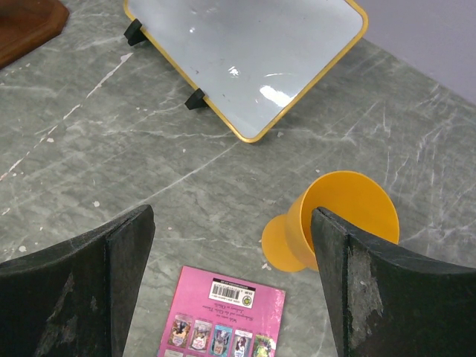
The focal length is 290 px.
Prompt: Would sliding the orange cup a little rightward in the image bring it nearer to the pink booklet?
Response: no

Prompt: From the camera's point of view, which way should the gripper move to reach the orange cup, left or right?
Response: right

